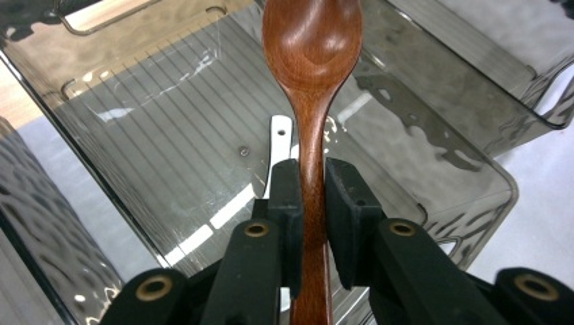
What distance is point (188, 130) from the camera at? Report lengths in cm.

Around 21.6 centimetres.

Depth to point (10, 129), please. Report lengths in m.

Around 0.195 metres.

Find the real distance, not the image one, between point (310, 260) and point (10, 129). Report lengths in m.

Around 0.225 metres.

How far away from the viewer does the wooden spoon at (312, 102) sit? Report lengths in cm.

Around 9.1 centimetres.

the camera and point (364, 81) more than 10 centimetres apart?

Yes.

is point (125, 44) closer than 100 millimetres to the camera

No.

